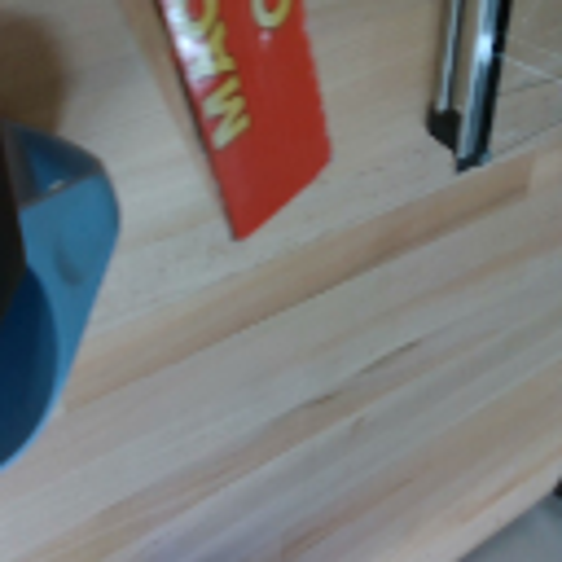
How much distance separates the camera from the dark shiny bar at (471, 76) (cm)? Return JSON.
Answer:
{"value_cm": 34.8}
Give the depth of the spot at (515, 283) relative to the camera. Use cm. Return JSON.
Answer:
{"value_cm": 52.6}
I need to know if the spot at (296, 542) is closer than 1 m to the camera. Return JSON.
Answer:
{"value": true}
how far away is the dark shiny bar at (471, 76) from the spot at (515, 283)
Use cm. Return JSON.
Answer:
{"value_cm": 22.9}
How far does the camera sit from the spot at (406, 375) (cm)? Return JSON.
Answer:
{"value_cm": 49.6}
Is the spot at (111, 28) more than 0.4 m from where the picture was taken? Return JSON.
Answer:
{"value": false}
